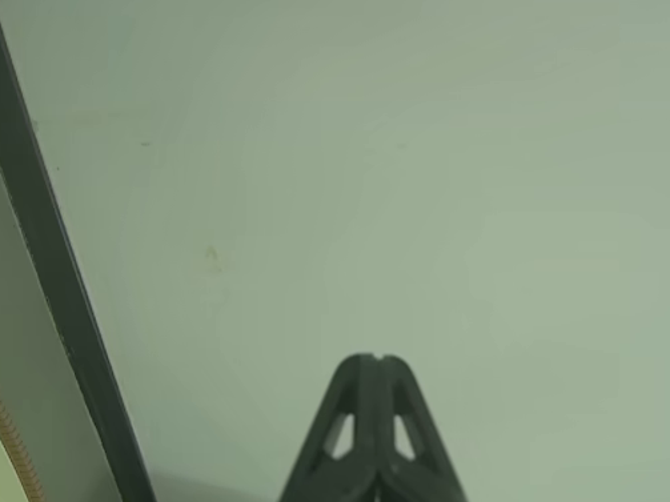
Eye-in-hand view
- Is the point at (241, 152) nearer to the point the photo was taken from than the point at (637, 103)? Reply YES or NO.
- NO
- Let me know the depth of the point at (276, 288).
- About 730 mm
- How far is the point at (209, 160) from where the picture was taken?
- About 696 mm
